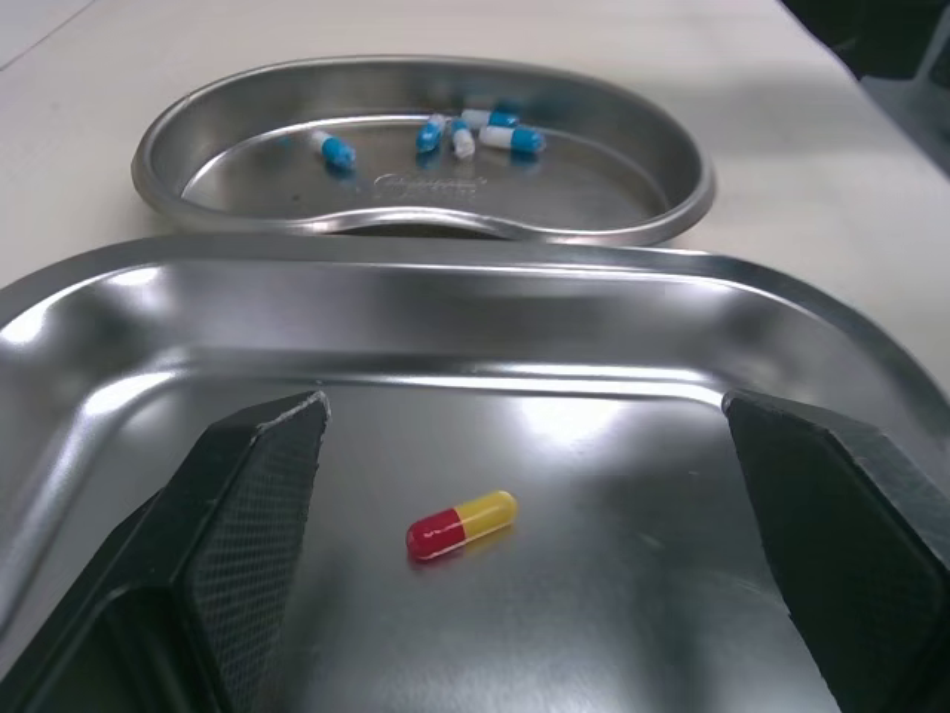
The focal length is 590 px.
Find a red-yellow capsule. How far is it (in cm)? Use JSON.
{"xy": [462, 523], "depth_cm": 11.9}
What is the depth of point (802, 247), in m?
0.19
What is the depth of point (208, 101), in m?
0.21
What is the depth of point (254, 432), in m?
0.07
